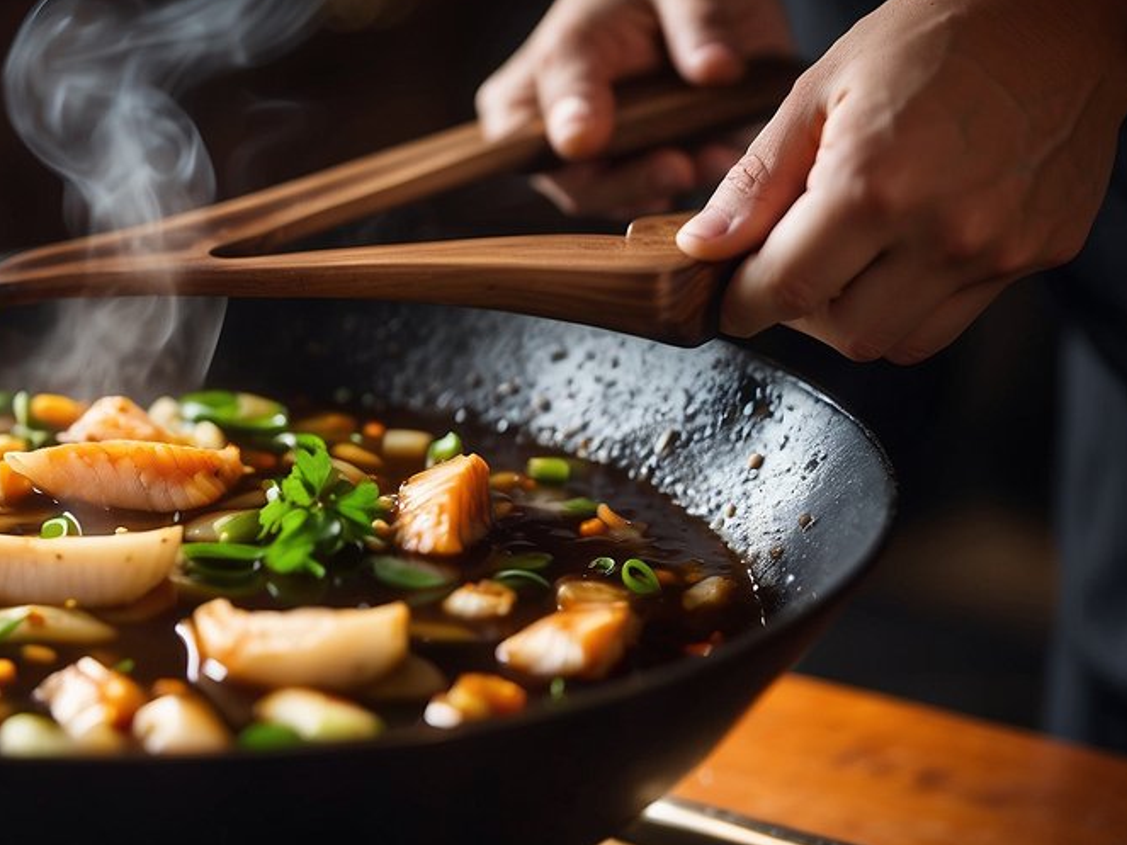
The fish fillet piece located at <130, 473> — how long is it?
A) 41mm B) 65mm
Answer:
B
Distance from the cilantro sprig located at <301, 521> to the black wok located at <79, 822>?
A) 183mm B) 321mm C) 564mm
Answer:
A
Tell me how far it is between the onion slice located at <65, 565> and the fish fillet piece located at <130, 473>.
A) 70mm B) 153mm C) 103mm
Answer:
A
Which lies at the greater depth: the fish fillet piece located at <130, 473> or the black wok?
A) the fish fillet piece B) the black wok
Answer:
A
